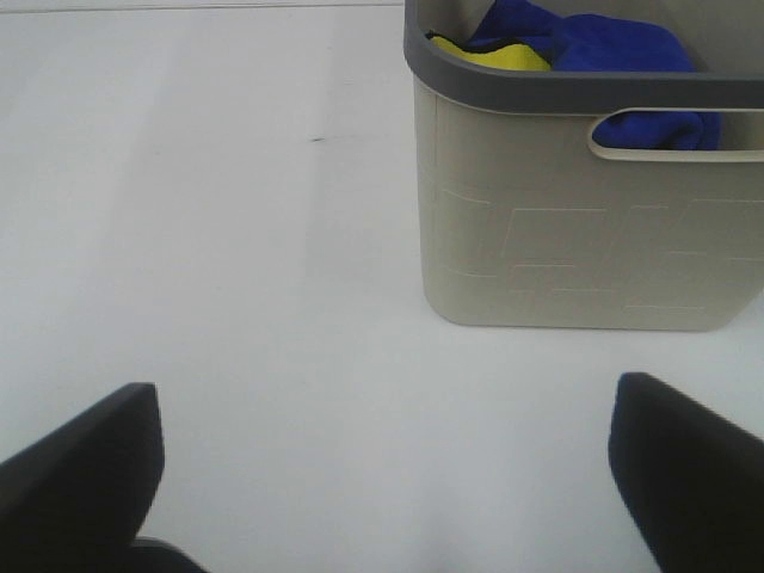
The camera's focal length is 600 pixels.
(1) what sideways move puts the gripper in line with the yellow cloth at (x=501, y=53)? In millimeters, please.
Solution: For the yellow cloth at (x=501, y=53): 103mm right.
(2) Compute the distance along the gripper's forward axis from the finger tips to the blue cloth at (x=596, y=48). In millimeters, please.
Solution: Around 375mm forward.
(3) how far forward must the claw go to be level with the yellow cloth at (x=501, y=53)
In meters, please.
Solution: I'd say 0.402m.
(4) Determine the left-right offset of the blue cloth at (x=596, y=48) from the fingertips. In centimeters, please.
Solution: It's 16.8cm right.
